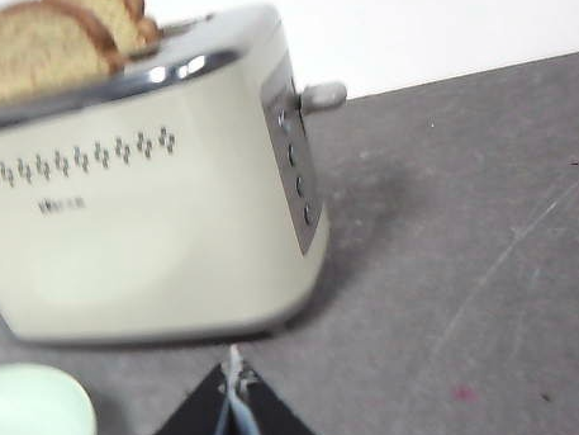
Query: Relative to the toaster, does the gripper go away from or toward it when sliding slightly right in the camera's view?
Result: Away from.
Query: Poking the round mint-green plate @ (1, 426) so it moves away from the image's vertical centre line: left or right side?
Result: Right.
